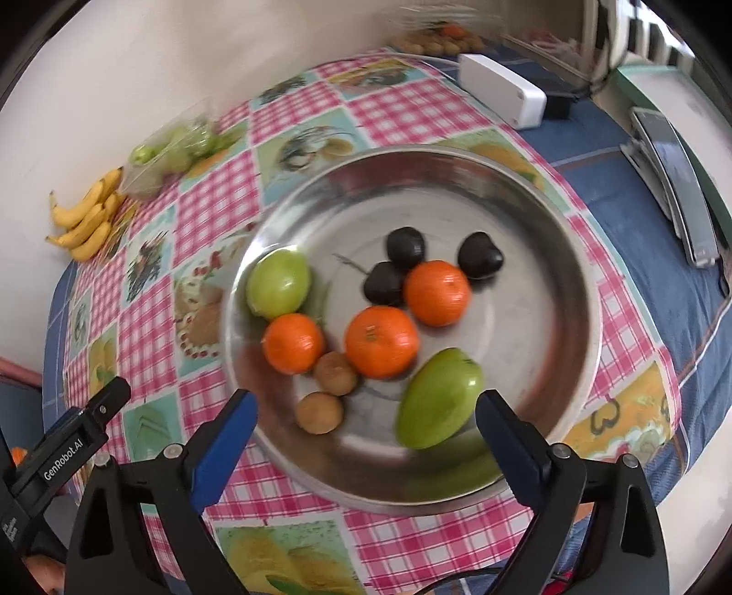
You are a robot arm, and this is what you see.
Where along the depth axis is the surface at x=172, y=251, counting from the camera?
approx. 26.2 centimetres
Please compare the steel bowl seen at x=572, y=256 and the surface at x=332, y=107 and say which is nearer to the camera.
the steel bowl seen at x=572, y=256
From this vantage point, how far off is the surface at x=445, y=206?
approx. 18.9 centimetres
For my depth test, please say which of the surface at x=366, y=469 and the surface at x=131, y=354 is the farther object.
the surface at x=131, y=354
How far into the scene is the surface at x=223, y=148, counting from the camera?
approx. 30.6 centimetres
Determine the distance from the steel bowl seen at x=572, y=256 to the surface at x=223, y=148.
approx. 41.6 centimetres
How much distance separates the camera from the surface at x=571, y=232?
approx. 13.0 centimetres
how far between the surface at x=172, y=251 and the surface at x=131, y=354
approx. 12.9 centimetres
